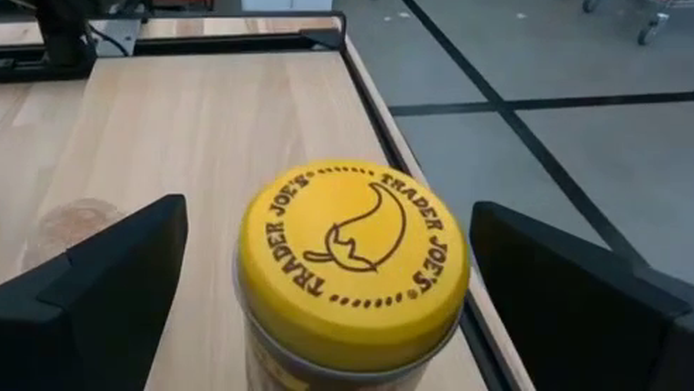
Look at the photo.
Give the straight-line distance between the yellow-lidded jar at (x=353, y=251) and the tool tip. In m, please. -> 0.021 m.
